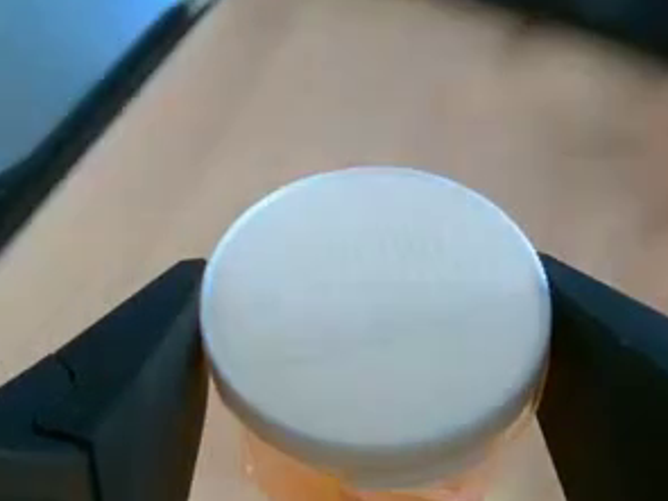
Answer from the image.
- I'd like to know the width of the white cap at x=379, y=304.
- 0.043 meters
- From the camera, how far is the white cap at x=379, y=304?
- 0.091 meters
